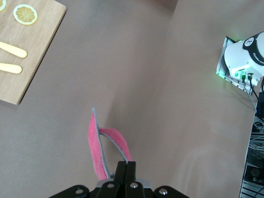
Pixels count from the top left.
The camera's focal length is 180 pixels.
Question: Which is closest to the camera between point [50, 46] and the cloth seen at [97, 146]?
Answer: The cloth seen at [97, 146]

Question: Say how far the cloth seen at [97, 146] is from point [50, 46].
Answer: 18.9 inches

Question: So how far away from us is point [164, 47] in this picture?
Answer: 27.5 inches

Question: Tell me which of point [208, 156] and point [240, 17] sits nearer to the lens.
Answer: Point [208, 156]

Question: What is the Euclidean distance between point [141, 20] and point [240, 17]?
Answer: 21.4 inches

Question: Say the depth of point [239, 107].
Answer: 30.7 inches

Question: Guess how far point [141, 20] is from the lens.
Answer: 26.9 inches

